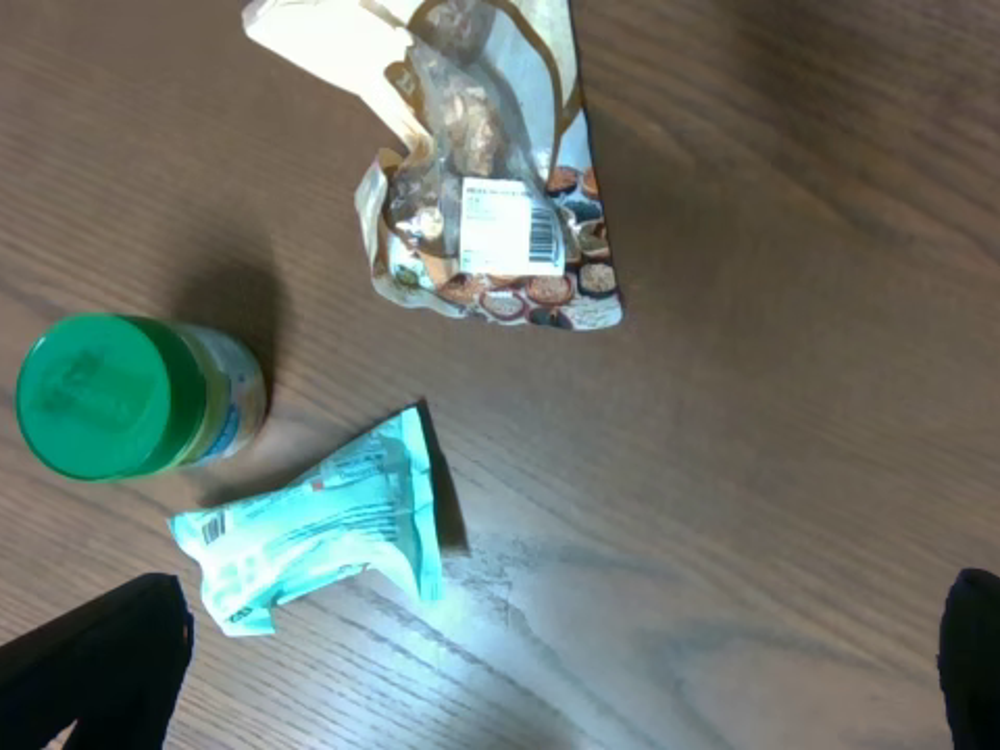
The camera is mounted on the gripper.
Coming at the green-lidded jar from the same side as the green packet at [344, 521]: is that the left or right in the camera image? right
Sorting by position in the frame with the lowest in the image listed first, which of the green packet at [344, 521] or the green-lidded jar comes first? the green packet
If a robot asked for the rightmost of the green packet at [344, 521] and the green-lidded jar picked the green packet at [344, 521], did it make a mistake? no
